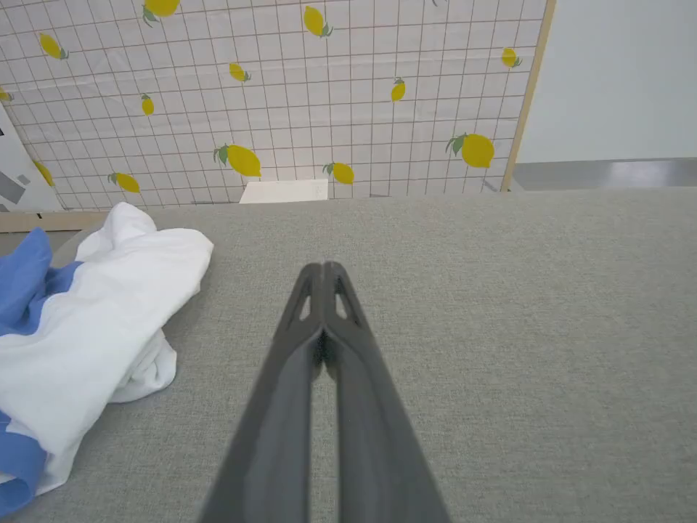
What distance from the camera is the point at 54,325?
198 millimetres

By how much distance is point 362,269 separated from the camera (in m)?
0.33

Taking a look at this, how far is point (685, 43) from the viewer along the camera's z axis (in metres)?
0.96

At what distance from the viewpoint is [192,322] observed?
0.933 feet

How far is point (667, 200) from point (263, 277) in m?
0.46

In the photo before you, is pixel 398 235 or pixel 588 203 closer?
pixel 398 235

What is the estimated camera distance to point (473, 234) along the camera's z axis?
373 mm

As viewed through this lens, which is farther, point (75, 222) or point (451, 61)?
point (75, 222)

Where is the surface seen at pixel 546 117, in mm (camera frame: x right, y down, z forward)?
(567, -417, 1071)

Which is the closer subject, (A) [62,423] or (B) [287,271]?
(A) [62,423]

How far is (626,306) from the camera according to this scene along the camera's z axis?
0.956 feet

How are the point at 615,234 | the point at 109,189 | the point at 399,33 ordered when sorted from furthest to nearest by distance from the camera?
the point at 109,189 → the point at 399,33 → the point at 615,234

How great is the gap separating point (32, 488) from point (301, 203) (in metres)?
0.35

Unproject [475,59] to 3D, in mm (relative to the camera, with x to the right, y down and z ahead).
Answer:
(276, -443, 792)

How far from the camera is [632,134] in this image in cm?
111.4

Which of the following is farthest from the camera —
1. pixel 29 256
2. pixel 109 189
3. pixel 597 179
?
pixel 597 179

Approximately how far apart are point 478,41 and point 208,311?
80.3 cm

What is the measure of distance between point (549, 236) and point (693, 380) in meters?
0.16

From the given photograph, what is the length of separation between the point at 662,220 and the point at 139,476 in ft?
1.68

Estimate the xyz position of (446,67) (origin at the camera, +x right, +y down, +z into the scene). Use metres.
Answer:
(0.216, -0.432, 0.800)

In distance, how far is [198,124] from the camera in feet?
2.79

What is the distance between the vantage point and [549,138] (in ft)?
3.66
